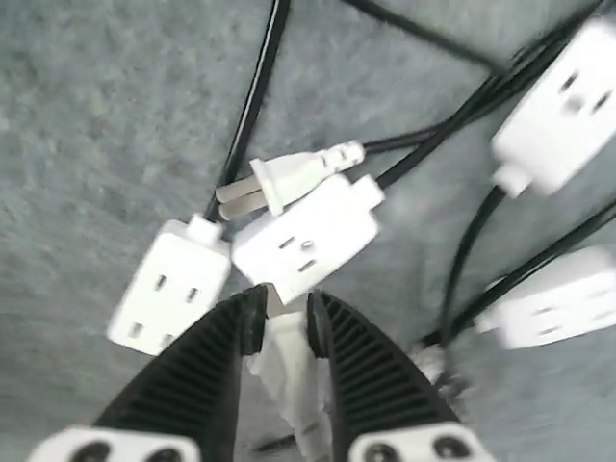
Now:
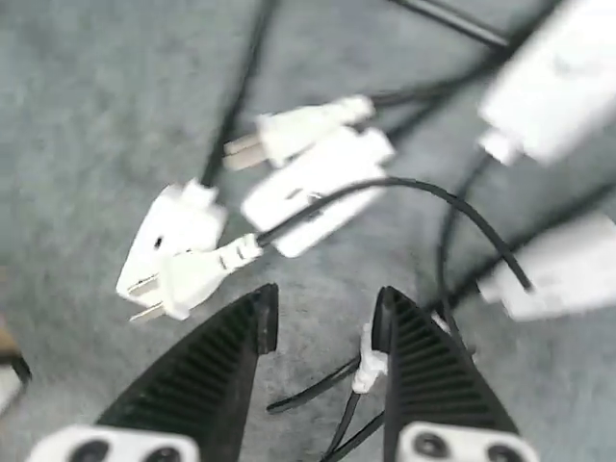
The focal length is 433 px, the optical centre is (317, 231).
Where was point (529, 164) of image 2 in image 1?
[530, 194]
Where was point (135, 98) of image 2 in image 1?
[134, 126]
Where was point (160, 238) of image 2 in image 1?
[163, 276]
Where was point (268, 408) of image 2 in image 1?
[256, 451]
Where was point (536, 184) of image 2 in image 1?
[533, 215]
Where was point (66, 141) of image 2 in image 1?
[52, 172]
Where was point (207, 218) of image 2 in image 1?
[214, 256]
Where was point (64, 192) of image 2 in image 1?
[45, 226]
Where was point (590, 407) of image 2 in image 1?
[574, 428]
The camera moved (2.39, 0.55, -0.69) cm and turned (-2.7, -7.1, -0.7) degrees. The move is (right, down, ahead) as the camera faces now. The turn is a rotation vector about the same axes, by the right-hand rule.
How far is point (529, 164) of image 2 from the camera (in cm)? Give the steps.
Match in image 1: (530, 194)
Lens distortion: small
With the camera's turn undone = (530, 194) rotated by (2.7, 7.1, 0.7) degrees = (603, 173)
Parallax in x = 603 − 529 = 74 px
Pixels from centre = 603 − 317 = 286 px
Depth = (focal length × move right − pixels from centre × move ahead) / parallax = (433 × 2.39 − 286 × (-0.69)) / 74 = (1034.87 − (-197.34)) / 74 = 1232.21 / 74 = 16.7 cm
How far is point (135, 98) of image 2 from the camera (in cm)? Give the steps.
Match in image 1: (134, 126)
Lens distortion: small
With the camera's turn undone = (134, 126) rotated by (2.7, 7.1, 0.7) degrees = (194, 107)
Parallax in x = 194 − 135 = 59 px
Pixels from centre = 194 − 317 = -123 px
Depth = (focal length × move right − pixels from centre × move ahead) / parallax = (433 × 2.39 − (-123) × (-0.69)) / 59 = (1034.87 − 84.87) / 59 = 950 / 59 = 16.1 cm
